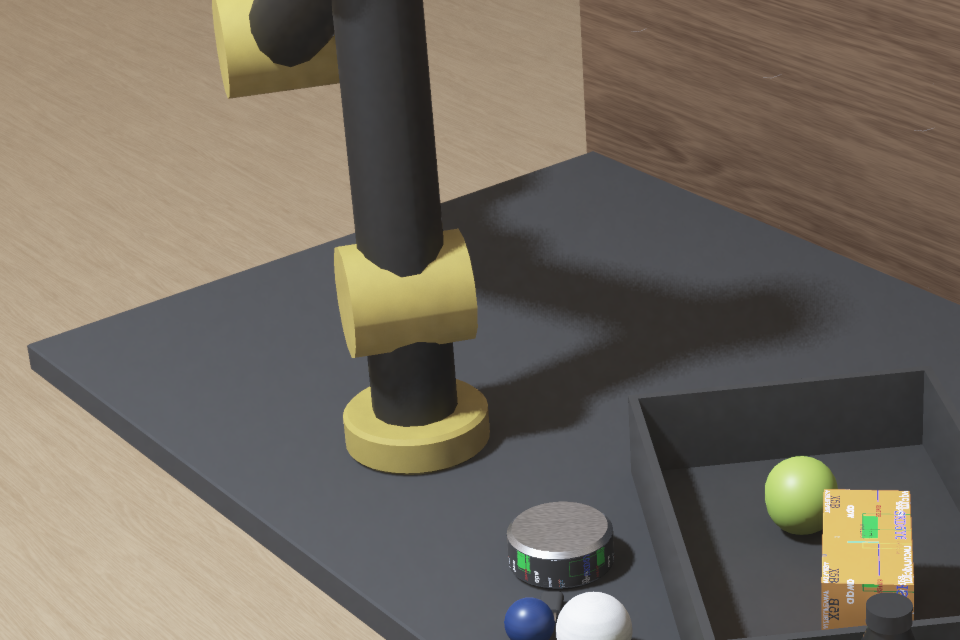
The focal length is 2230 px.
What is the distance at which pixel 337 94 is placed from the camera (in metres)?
4.844

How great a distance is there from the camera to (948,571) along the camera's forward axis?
1746mm

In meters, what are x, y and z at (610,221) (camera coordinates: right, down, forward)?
(0.141, -0.106, 2.409)

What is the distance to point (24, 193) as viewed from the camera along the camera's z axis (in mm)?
4446

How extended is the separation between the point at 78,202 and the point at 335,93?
2.343 feet

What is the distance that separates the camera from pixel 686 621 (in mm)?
1646

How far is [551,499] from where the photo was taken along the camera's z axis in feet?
6.202

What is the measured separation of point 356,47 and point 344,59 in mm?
19

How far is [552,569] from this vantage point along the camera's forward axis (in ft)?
5.747

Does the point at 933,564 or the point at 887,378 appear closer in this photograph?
the point at 933,564

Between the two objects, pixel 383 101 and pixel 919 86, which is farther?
pixel 919 86

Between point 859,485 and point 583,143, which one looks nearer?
point 859,485

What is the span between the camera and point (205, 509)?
328.1cm

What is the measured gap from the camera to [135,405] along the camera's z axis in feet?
6.875

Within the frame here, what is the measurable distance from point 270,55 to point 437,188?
0.239 meters

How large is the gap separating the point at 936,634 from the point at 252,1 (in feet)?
2.848

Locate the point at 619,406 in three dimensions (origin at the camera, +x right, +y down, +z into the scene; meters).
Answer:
(0.127, 0.079, 2.031)

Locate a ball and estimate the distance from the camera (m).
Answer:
[529, 620], 1.672 m
